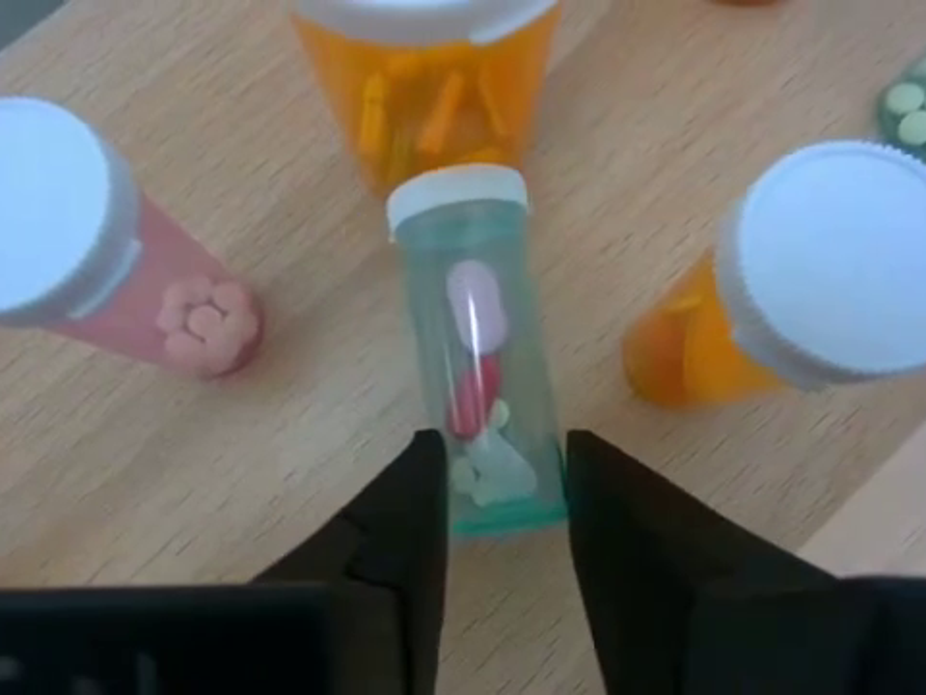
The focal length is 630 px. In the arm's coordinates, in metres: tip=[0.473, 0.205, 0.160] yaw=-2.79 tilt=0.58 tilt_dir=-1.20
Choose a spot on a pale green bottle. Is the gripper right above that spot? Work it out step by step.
Pale green bottle: at (477, 367)
Where the gripper would land: (501, 462)
Error right in the image: about -0.004 m
Error up in the image: about 0.014 m
Image right, in the arm's axes = (cos(yaw), sin(yaw)) = (cos(-2.79), sin(-2.79)) = (-0.939, -0.344)
Image up, in the arm's axes = (-sin(yaw), cos(yaw)) = (0.344, -0.939)
Move = error right * image right + error up * image up = -0.004 * (-0.939, -0.344) + 0.014 * (0.344, -0.939) = (0.009, -0.012) m
Goal = tip + move = (0.473, 0.205) + (0.009, -0.012) = (0.482, 0.193) m
Distance to move = sqrt(0.009^2 + (-0.012)^2) = 0.015 m
Lined up (within 0.02 m)? 0.015 < 0.02, so yes
